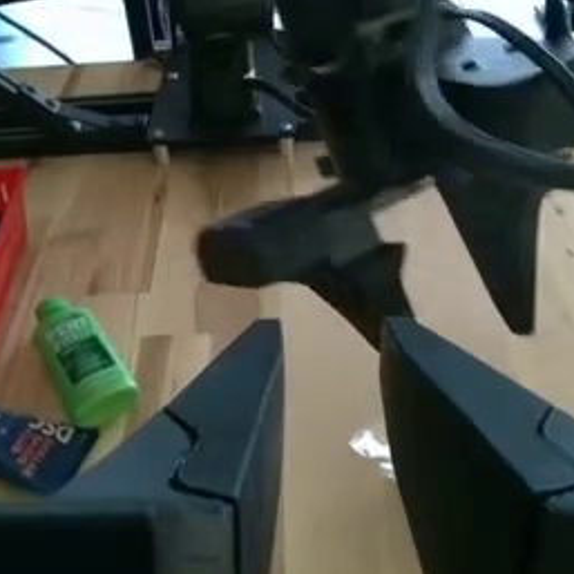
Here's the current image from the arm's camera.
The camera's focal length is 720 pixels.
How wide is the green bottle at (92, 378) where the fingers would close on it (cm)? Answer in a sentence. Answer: The estimated width of the green bottle at (92, 378) is 3.7 centimeters.
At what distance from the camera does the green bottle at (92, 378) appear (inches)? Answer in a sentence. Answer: In this image, the depth of the green bottle at (92, 378) is roughly 15.6 inches.
